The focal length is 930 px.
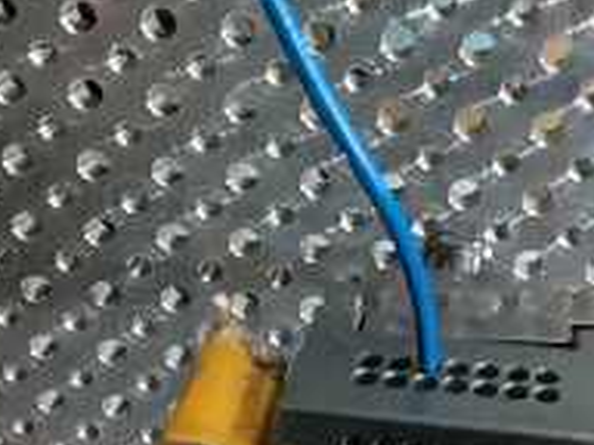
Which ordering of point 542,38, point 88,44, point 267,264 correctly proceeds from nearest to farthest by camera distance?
point 542,38 → point 88,44 → point 267,264

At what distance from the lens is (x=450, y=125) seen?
0.787 feet

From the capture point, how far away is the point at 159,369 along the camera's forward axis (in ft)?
0.947

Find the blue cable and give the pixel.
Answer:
[329,100]

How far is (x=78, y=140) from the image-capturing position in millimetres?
259

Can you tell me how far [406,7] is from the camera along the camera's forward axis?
0.229 m

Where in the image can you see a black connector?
[453,394]

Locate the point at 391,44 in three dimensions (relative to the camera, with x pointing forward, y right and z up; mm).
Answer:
(237, 24, 45)

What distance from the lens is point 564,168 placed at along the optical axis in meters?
0.240

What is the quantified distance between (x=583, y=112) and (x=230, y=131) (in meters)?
0.092

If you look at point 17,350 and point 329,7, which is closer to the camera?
point 329,7

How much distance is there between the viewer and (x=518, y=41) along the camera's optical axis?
0.747 feet

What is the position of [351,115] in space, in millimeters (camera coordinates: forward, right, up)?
(243, 14, 28)

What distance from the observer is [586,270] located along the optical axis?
0.827 feet

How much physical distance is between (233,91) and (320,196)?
3.6cm

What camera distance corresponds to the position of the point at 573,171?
9.52 inches

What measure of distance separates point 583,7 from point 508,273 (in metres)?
0.076

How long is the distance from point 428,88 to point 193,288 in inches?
3.56

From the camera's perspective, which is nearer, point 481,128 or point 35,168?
point 481,128
